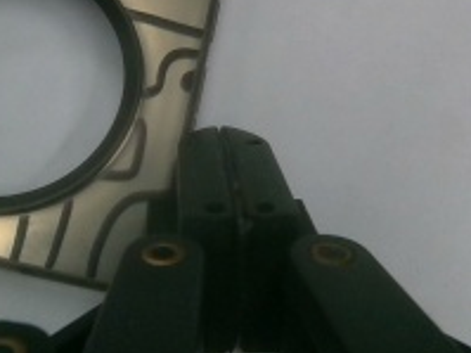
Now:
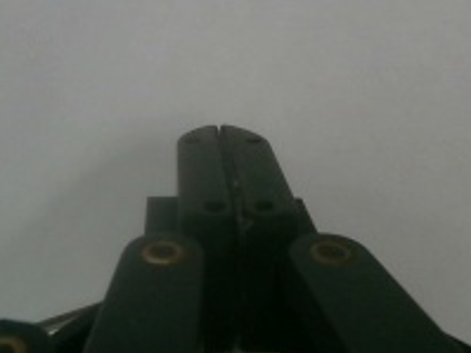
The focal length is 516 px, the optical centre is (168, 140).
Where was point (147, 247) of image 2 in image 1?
on the gripper
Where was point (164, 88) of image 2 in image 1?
out of view
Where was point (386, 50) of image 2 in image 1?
out of view
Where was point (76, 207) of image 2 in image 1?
out of view
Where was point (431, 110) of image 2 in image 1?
out of view
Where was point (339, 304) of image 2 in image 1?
on the gripper
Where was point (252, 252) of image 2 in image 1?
on the gripper
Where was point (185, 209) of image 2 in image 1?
on the gripper
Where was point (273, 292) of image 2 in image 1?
on the gripper
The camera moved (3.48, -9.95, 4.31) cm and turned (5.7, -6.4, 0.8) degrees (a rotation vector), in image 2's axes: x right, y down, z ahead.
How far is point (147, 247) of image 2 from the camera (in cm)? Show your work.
In image 1: it moves with the camera, so can't triangulate
Depth by eye ≈ 6.9 cm
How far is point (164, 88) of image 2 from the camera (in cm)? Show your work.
In image 1: out of view, so can't triangulate
Depth by eye ≈ 12.2 cm
